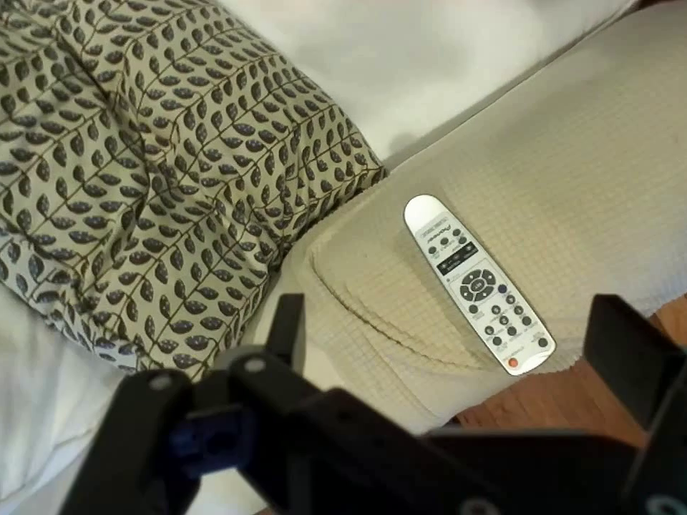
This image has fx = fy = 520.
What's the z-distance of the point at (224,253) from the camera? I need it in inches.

19.6 in from the camera.

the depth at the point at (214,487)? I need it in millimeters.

About 492 mm.

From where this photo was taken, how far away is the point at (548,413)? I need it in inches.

Around 41.4 in.

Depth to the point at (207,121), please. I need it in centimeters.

51.7 cm, roughly.

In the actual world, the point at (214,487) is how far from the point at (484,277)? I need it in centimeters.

roughly 31.6 cm

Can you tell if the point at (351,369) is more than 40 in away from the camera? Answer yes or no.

No

